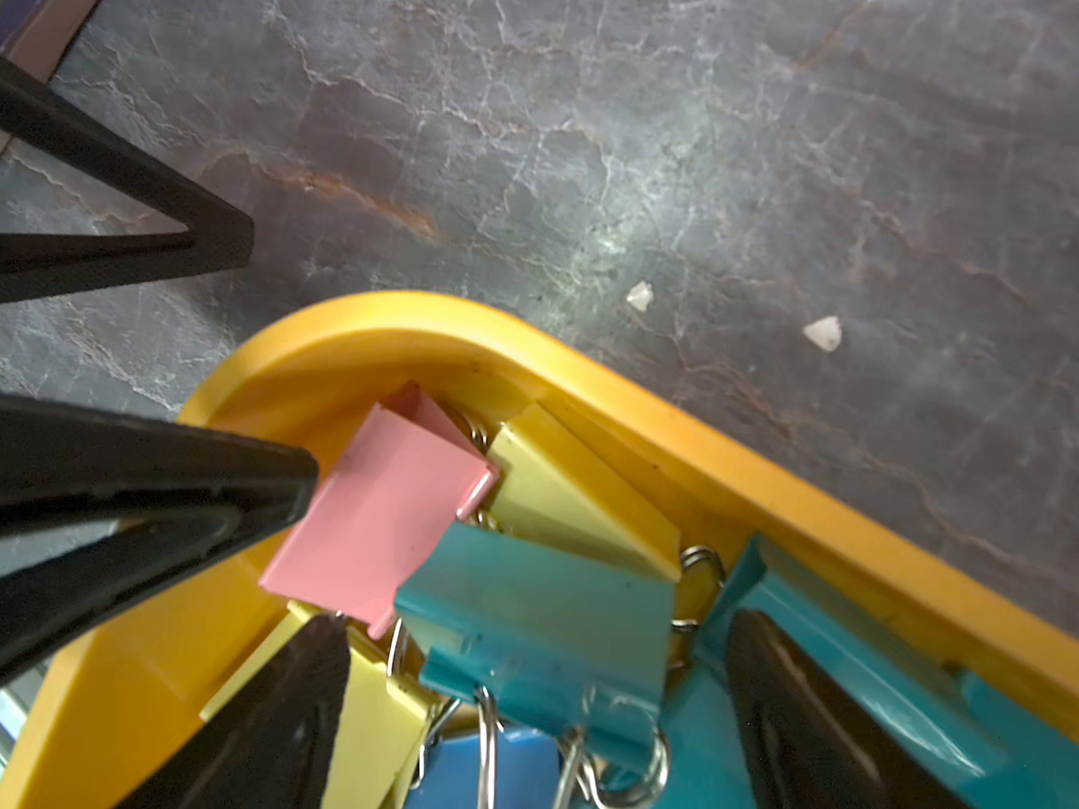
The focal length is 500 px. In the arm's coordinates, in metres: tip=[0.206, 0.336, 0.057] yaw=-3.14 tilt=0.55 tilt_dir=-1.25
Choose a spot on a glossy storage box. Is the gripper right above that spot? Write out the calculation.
Glossy storage box: pixel (130, 685)
Going straight down, the gripper lands at: (562, 567)
Offset right in the picture: about -0.078 m
Offset up in the picture: about -0.008 m
Picture right, in the arm's axes = (cos(yaw), sin(yaw)) = (cos(-3.14), sin(-3.14)) = (-1.000, -0.002)
Picture up, in the arm's axes = (-sin(yaw), cos(yaw)) = (0.002, -1.000)
Move = offset right * picture right + offset up * picture up = -0.078 * (-1.000, -0.002) + (-0.008) * (0.002, -1.000) = (0.078, 0.008) m
New position = tip + move = (0.206, 0.336) + (0.078, 0.008) = (0.284, 0.344) m
Distance to move = sqrt(0.078^2 + 0.008^2) = 0.078 m
Lined up (within 0.02 m)? 0.078 >= 0.02, so no
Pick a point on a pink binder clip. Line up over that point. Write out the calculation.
Pink binder clip: pixel (409, 479)
Going straight down, the gripper lands at: (562, 567)
Offset right in the picture: about -0.028 m
Offset up in the picture: about 0.028 m
Picture right, in the arm's axes = (cos(yaw), sin(yaw)) = (cos(-3.14), sin(-3.14)) = (-1.000, -0.002)
Picture up, in the arm's axes = (-sin(yaw), cos(yaw)) = (0.002, -1.000)
Move = offset right * picture right + offset up * picture up = -0.028 * (-1.000, -0.002) + 0.028 * (0.002, -1.000) = (0.028, -0.028) m
New position = tip + move = (0.206, 0.336) + (0.028, -0.028) = (0.234, 0.308) m
Distance to move = sqrt(0.028^2 + (-0.028)^2) = 0.040 m
Already lined up (within 0.02 m)? 0.040 >= 0.02, so no
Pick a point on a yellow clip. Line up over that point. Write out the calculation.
Yellow clip: pixel (565, 504)
Going straight down, the gripper lands at: (562, 567)
Offset right in the picture: about 0.005 m
Offset up in the picture: about 0.023 m
Picture right, in the arm's axes = (cos(yaw), sin(yaw)) = (cos(-3.14), sin(-3.14)) = (-1.000, -0.002)
Picture up, in the arm's axes = (-sin(yaw), cos(yaw)) = (0.002, -1.000)
Move = offset right * picture right + offset up * picture up = 0.005 * (-1.000, -0.002) + 0.023 * (0.002, -1.000) = (-0.005, -0.023) m
New position = tip + move = (0.206, 0.336) + (-0.005, -0.023) = (0.201, 0.313) m
Distance to move = sqrt((-0.005)^2 + (-0.023)^2) = 0.024 m
Already lined up (within 0.02 m)? 0.024 >= 0.02, so no
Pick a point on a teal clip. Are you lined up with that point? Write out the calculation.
Teal clip: pixel (1001, 758)
Going straight down, the gripper lands at: (562, 567)
Offset right in the picture: about 0.088 m
Offset up in the picture: about -0.018 m
Picture right, in the arm's axes = (cos(yaw), sin(yaw)) = (cos(-3.14), sin(-3.14)) = (-1.000, -0.002)
Picture up, in the arm's axes = (-sin(yaw), cos(yaw)) = (0.002, -1.000)
Move = offset right * picture right + offset up * picture up = 0.088 * (-1.000, -0.002) + (-0.018) * (0.002, -1.000) = (-0.088, 0.018) m
New position = tip + move = (0.206, 0.336) + (-0.088, 0.018) = (0.118, 0.354) m
Distance to move = sqrt((-0.088)^2 + 0.018^2) = 0.090 m
Lined up (within 0.02 m)? 0.090 >= 0.02, so no
